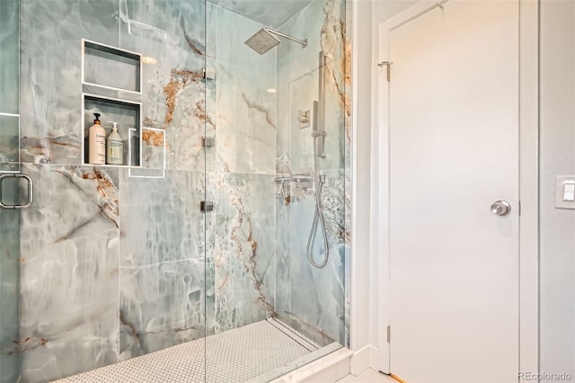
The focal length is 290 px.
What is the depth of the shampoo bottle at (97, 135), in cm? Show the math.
Edges: (97, 112), (97, 164)
True span ≈ 28.6 cm
Span in the image = 164 - 112 = 52 px
Depth = focal length * true span / span in the image = 290 * 28.6 / 52 = 159.5 cm
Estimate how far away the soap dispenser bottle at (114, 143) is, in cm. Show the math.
Edges: (115, 122), (114, 165)
True span ≈ 24.6 cm
Span in the image = sqrt((115 - 114)^2 + (165 - 122)^2) = 43 px
Depth = focal length * true span / span in the image = 290 * 24.6 / 43 = 165.9 cm
